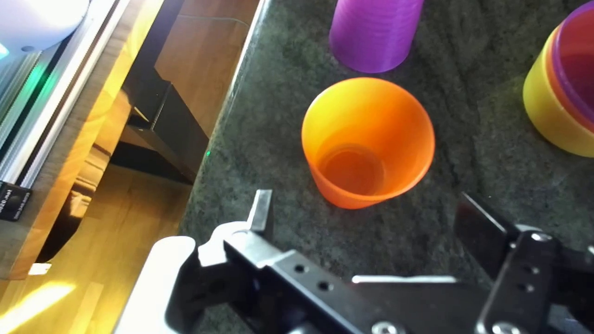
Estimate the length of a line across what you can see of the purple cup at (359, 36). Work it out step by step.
Actual size: about 7.4 cm
Opposite edges: (328, 36), (413, 36)
Size in pixels = 413 - 328 = 85 px
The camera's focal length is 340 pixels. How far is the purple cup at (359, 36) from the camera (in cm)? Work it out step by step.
Depth = focal length * actual size / size in pixels = 340 * 7.4 / 85 = 29.6 cm
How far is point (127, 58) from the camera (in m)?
0.465
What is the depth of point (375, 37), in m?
0.270
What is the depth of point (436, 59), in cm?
31.2
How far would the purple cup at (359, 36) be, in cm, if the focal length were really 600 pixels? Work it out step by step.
Depth = focal length * actual size / size in pixels = 600 * 7.4 / 85 = 52.2 cm
